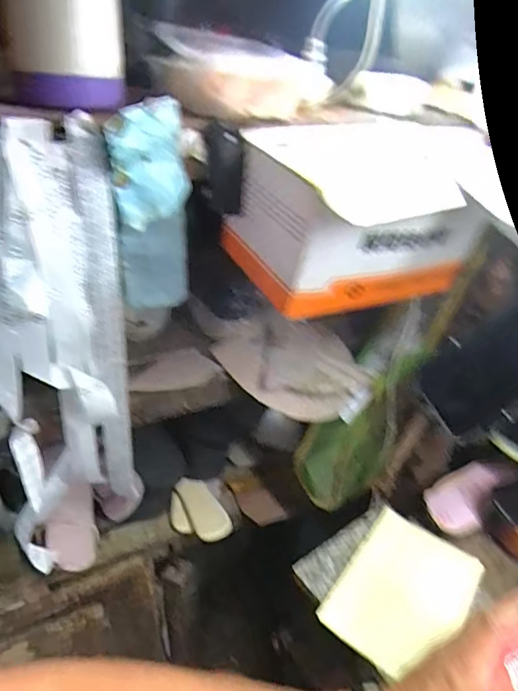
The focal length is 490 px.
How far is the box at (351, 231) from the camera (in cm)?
44.2
